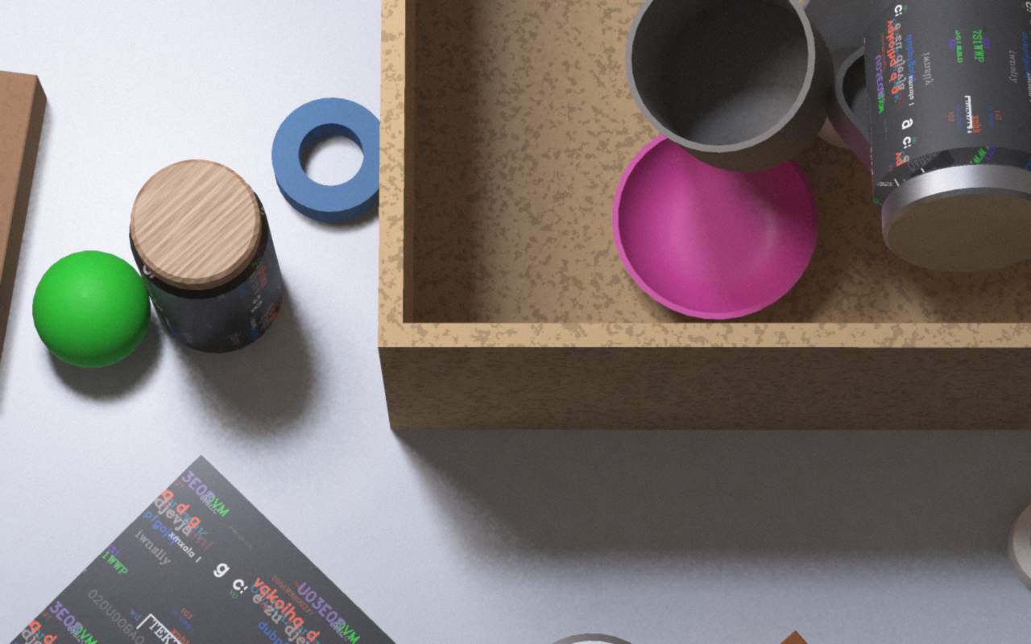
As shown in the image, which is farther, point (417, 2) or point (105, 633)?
point (417, 2)

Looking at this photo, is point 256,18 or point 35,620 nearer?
point 35,620

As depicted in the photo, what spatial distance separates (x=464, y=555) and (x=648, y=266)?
0.168 meters

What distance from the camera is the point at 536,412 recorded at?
1.543m

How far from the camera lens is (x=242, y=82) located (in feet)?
5.324

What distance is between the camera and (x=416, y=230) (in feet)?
5.254

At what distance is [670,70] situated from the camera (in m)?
1.548

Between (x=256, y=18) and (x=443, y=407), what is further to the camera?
(x=256, y=18)

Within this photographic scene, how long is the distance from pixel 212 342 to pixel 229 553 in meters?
0.103

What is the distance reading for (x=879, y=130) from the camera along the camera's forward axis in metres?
1.427

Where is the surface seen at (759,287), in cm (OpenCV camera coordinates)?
(11.9, -1.7, 158.4)

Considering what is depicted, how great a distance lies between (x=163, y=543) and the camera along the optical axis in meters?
1.539

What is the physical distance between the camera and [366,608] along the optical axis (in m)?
1.559

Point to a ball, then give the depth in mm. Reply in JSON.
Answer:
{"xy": [91, 308], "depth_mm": 1536}

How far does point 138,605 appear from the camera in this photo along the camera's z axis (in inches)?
60.32

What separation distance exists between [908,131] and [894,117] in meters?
0.013

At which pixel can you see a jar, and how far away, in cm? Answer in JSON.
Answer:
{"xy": [206, 255], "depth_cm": 146.5}

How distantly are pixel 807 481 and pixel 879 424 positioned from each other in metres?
0.044

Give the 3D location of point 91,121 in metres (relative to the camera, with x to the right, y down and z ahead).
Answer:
(-0.211, -0.100, 1.618)
